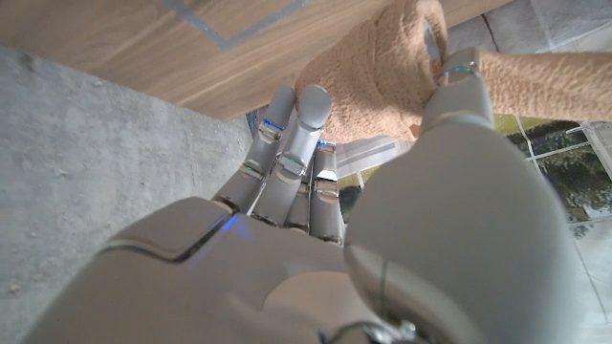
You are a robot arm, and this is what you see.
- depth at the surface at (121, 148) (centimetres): 39.6
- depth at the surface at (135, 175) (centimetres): 40.8
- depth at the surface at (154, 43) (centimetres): 34.3
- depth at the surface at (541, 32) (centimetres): 43.5
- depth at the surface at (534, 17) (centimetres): 44.0
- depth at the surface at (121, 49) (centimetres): 33.8
